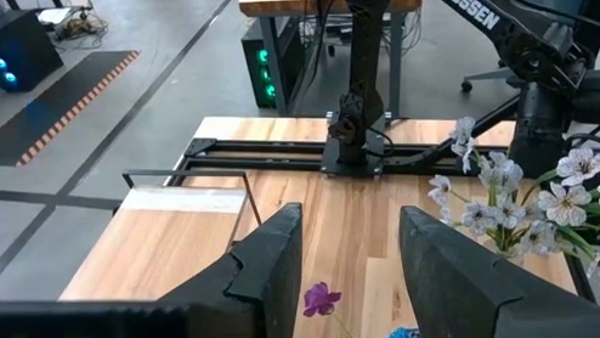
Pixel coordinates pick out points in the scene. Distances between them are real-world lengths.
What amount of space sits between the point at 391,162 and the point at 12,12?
3.543 meters

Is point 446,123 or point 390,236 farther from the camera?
point 446,123

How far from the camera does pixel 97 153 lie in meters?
2.419

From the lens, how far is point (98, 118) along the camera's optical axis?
2.702m

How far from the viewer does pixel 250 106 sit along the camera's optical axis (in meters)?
2.575

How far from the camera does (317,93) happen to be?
2.448 metres

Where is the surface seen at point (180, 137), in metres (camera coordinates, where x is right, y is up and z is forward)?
(-0.723, 0.190, 2.425)

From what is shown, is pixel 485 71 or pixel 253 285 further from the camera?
pixel 485 71

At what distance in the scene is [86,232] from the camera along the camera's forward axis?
196.0 centimetres

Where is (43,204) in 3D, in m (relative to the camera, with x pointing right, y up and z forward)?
(-1.361, -0.189, 2.150)

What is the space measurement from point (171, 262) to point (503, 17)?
52.0cm

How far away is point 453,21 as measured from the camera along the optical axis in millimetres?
3091

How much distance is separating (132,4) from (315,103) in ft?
9.915

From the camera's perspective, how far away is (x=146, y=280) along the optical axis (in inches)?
20.37

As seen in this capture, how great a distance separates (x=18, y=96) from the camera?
3.052 m

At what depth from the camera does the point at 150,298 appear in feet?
1.630

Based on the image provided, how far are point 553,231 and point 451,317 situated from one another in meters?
0.378

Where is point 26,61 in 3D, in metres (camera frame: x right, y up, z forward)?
(-2.093, 0.825, 3.070)

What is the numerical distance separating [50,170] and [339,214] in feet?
7.293

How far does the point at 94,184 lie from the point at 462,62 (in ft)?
7.944

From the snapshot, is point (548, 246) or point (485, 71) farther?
point (485, 71)

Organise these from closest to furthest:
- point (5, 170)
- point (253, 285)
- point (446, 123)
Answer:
point (253, 285), point (446, 123), point (5, 170)

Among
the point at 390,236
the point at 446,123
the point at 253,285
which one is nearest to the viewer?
the point at 253,285
